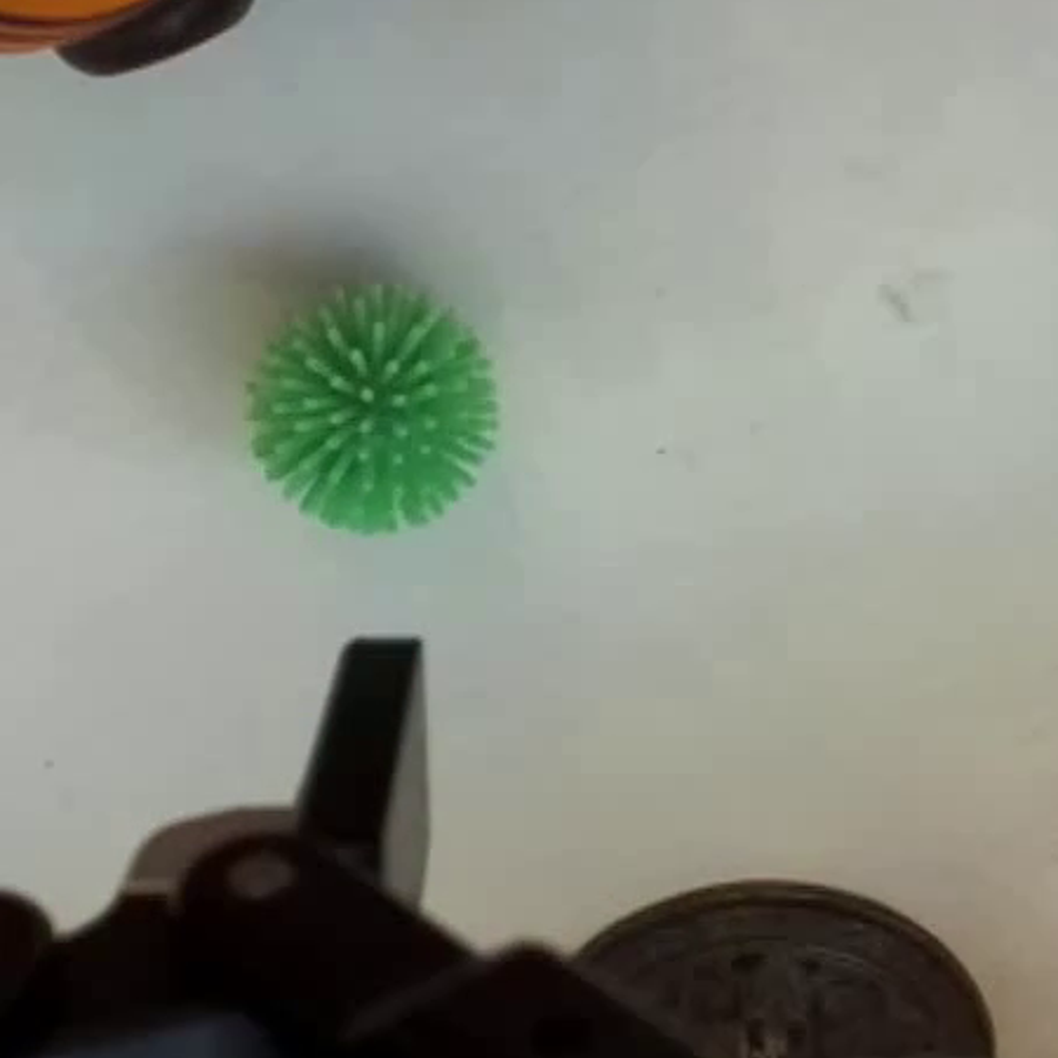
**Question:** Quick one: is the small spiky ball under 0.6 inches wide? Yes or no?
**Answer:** No.

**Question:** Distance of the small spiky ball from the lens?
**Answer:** 10.1 inches.

